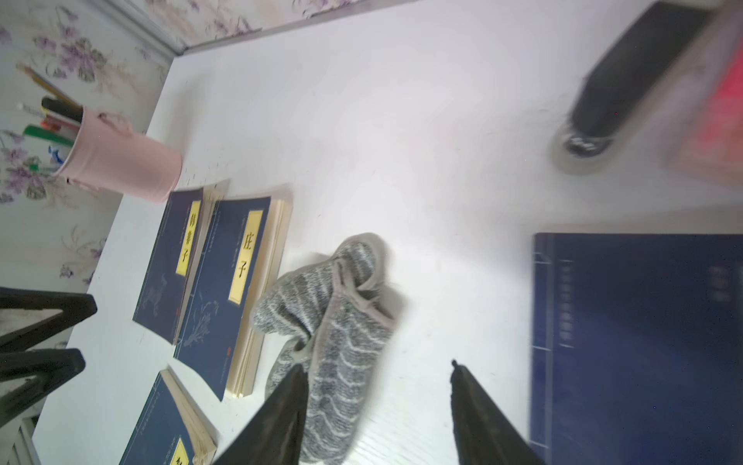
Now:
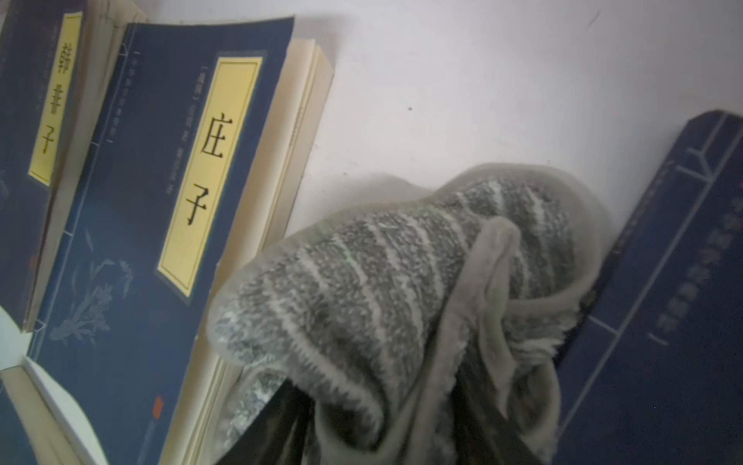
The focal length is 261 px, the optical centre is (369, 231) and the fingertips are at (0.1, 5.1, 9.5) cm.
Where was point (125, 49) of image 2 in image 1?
[215, 211]
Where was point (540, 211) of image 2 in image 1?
[362, 251]
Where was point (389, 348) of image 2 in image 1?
[306, 316]
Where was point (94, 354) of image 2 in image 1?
[203, 346]
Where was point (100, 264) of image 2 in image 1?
[205, 305]
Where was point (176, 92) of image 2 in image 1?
[234, 226]
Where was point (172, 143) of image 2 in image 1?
[233, 246]
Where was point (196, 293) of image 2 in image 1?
[242, 302]
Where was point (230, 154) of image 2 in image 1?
[253, 247]
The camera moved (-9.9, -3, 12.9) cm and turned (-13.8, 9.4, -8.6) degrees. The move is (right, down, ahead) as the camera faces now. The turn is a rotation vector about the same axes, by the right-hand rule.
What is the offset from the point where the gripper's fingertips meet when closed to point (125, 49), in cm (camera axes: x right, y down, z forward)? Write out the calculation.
In image 1: (215, 211)
Lens distortion: small, but non-square pixels can throw off triangulation
Depth by eye ≈ 15.0 cm
Right of the camera ≈ -14.1 cm
Down from the camera ≈ -9.8 cm
From the fingertips = (right, down, depth) - fingertips = (-14.1, -9.8, 15.0) - (0.1, 5.1, 9.5) = (-14.2, -14.9, 5.5) cm
Between the fingers? no
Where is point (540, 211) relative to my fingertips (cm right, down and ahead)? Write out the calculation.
In image 1: (362, 251)
Lens distortion: small
Corrected for the turn = (362, 251) rotated by (13.8, -9.4, 8.6) degrees = (320, 183)
Shift in x = 320 - 540 = -220 px
Pixels from centre = 320 - 369 = -49 px
Depth = (focal length * move right - pixels from centre * move ahead) / shift = (261 * (-9.9) - (-49) * 12.9) / (-220) = (-2583.9 - (-632.1)) / (-220) = -1951.8 / (-220) = 8.9 cm
Right of the camera = (x - centre x) * depth / focal length = (540 - 369) * 8.9 / 261 = 5.8 cm
Down from the camera = (y - centre y) * depth / focal length = (211 - 231) * 8.9 / 261 = -0.7 cm
From the fingertips = (right, down, depth) - fingertips = (5.8, -0.7, 8.9) - (0.1, 5.1, 9.5) = (5.7, -5.8, -0.6) cm
Between the fingers? no
